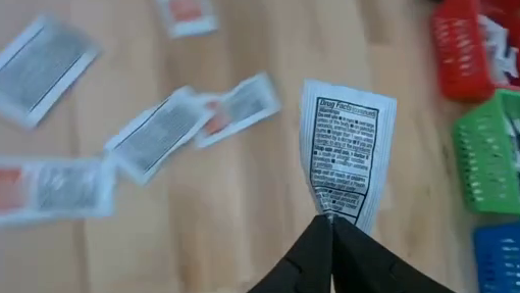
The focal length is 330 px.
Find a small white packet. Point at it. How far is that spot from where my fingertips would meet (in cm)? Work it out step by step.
Where the fingertips would meet: pixel (332, 229), depth ≈ 10.9 cm
Small white packet: pixel (28, 191), depth ≈ 16.3 cm
Forward = object depth - fingertip depth = 16.3 - 10.9 = 5.4 cm
Right of the fingertips ≈ -14.5 cm
Down from the fingertips ≈ -0.9 cm
Total distance = √(forward² + right² + down²) = √(5.4² + (-14.5)² + (-0.9)²) = 15.5 cm
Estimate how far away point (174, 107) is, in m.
0.20
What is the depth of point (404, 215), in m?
0.28
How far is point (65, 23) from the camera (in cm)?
18.3
